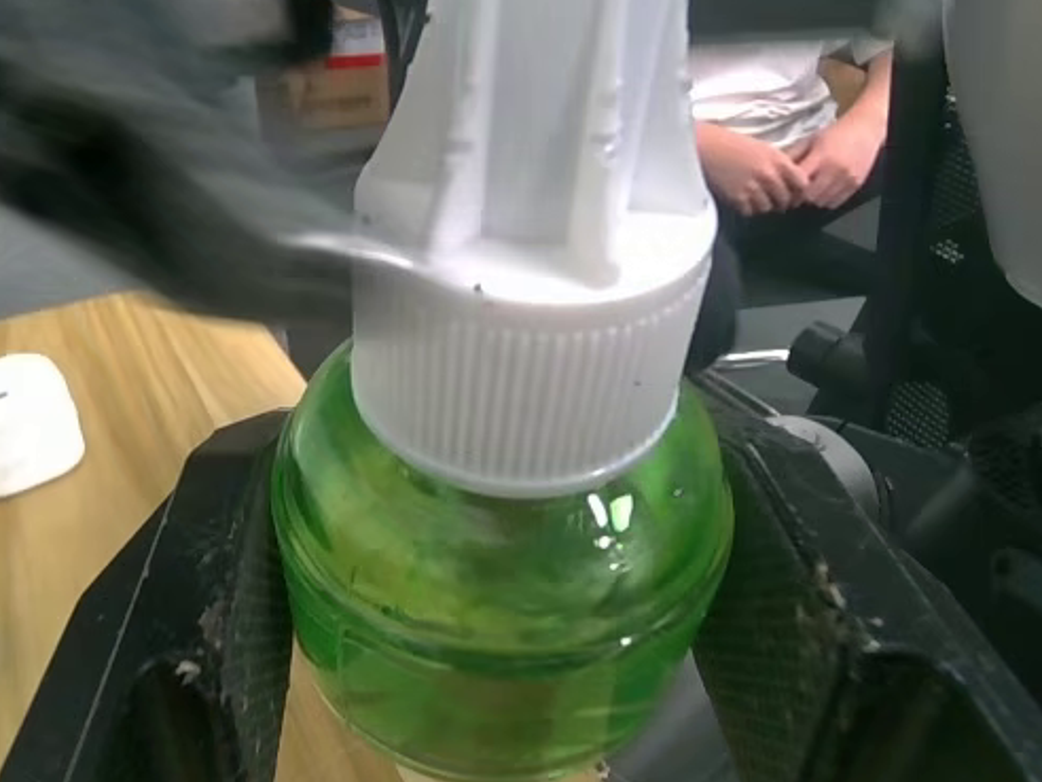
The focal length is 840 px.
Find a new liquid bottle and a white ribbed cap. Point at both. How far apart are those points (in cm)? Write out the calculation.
New liquid bottle: pixel (505, 516), depth: about 6.1 cm
White ribbed cap: pixel (519, 363), depth: about 5.5 cm
Gap across the image: about 1.1 cm
Depth gap = 6.1 - 5.5 = 0.6 cm
Distance = sqrt(gap across the image^2 + depth gap^2) = sqrt(1.1^2 + 0.6^2) = 1.3 cm
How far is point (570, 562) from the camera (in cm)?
6.3
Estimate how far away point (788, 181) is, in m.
0.916
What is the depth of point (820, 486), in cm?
7.0
